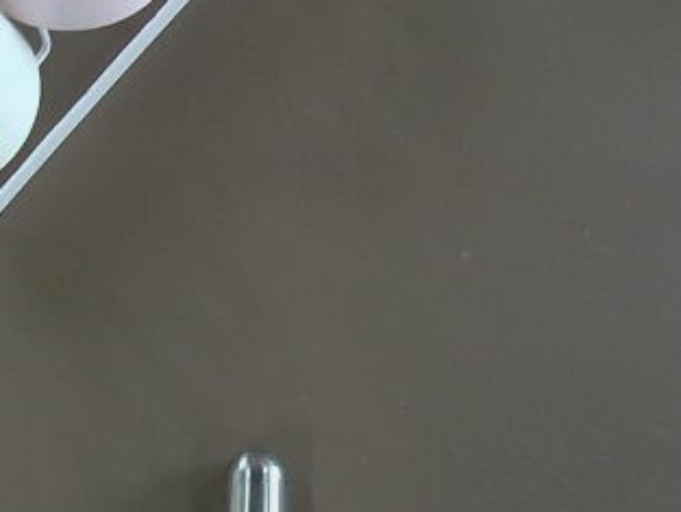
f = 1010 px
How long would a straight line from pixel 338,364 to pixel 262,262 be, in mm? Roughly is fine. 52 mm
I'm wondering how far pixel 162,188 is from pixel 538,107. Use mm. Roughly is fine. 163 mm
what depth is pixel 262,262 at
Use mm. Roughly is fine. 416 mm
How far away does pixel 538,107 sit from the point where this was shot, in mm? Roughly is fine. 436 mm
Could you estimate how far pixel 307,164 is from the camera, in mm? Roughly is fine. 424 mm
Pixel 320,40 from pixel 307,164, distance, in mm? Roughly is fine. 55 mm
